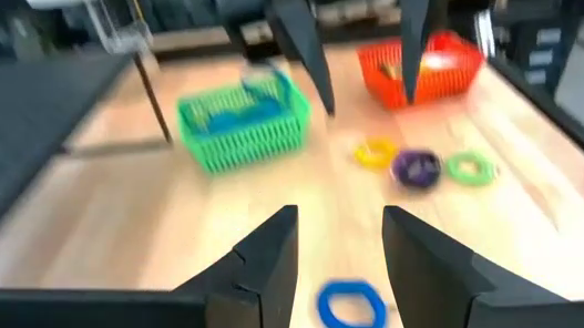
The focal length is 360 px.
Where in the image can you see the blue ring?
(351, 309)

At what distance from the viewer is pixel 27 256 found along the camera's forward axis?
1.277 ft

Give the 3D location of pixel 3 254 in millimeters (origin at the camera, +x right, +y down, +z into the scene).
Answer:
(-310, 97, 395)

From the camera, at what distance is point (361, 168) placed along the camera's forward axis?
0.440 m

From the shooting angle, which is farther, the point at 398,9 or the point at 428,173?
the point at 428,173

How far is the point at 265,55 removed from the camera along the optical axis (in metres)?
0.272

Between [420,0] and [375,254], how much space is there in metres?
0.227

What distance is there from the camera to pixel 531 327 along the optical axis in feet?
0.148

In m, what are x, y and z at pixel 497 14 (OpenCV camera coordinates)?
(0.429, -0.312, 0.725)

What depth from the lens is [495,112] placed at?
1.662 ft

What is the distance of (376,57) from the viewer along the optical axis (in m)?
0.576

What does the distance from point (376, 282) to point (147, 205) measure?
0.275m

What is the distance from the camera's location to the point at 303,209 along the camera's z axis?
39.8 cm

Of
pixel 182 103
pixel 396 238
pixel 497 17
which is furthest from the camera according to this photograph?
pixel 497 17

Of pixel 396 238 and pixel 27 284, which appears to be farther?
pixel 27 284

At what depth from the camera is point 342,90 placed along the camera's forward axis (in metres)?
0.606

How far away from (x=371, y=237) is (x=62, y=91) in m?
0.335

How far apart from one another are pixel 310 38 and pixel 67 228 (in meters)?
0.357
